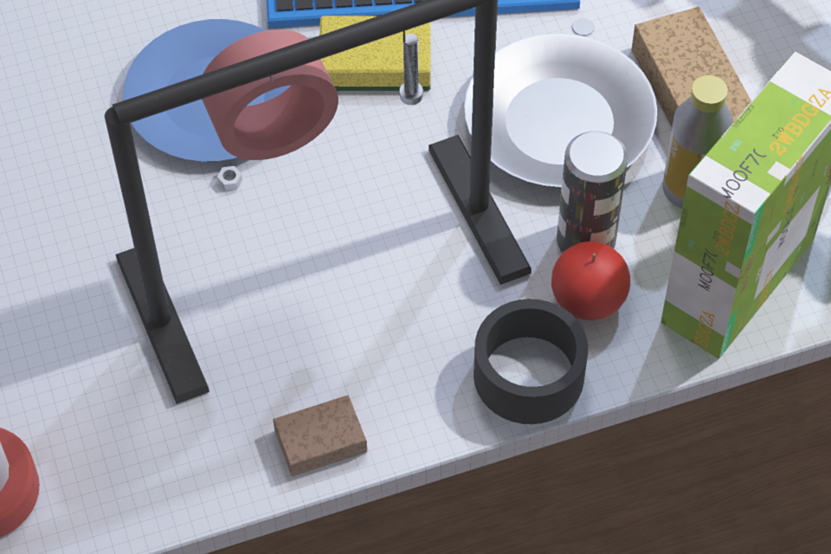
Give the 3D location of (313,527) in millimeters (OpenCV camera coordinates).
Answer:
(-128, 316, 2501)

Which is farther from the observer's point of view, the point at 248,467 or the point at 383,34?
the point at 248,467

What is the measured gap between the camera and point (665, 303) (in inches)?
66.79

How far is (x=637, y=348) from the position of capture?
1.712 metres

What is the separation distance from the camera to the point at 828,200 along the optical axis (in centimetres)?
179.4

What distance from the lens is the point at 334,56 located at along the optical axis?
6.060ft

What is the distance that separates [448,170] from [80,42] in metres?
0.386

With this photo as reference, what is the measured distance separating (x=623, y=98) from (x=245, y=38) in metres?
0.449

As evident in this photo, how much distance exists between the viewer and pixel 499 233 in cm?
176.2

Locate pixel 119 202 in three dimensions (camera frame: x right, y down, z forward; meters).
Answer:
(-0.268, -0.068, 1.797)

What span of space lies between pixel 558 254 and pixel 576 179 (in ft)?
0.410

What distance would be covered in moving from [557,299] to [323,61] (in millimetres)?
333

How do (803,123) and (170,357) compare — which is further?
(170,357)

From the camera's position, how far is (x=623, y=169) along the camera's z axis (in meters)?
1.654

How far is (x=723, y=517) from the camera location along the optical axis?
2505 millimetres

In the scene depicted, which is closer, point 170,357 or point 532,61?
point 170,357

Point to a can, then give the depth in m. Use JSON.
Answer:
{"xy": [591, 190], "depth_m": 1.657}

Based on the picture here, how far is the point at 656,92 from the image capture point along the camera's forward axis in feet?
6.072
